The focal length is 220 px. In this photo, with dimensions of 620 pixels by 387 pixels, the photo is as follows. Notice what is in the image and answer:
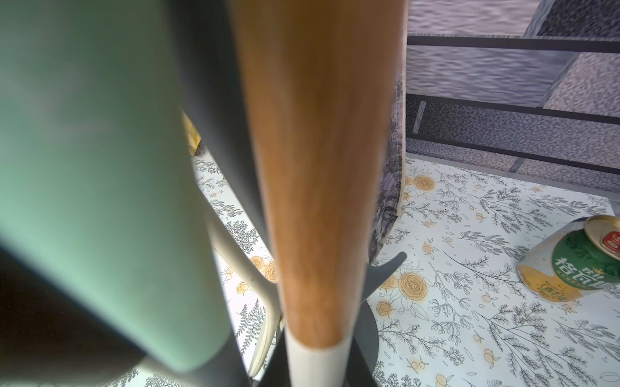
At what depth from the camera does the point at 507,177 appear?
44.2cm

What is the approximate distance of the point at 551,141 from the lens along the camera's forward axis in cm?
40.2

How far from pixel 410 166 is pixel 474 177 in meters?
0.122

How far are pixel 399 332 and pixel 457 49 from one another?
432 millimetres

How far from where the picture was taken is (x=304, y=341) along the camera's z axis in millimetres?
60

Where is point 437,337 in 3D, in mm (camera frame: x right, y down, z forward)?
(166, 177, 289)

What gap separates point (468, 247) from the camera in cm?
35.7

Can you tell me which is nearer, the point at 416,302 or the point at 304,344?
the point at 304,344

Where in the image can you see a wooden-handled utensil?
(318, 167)

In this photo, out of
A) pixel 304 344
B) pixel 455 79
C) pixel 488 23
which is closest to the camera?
pixel 304 344

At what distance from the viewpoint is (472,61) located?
0.371m

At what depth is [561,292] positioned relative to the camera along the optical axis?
276mm

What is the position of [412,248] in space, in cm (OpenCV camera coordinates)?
(16.8, 8.4, 36.5)

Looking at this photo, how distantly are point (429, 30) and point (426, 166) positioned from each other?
0.768 feet

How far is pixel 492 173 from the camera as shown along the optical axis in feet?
1.496

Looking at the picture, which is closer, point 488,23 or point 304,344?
point 304,344

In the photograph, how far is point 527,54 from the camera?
0.338m

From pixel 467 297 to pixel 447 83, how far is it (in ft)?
1.144
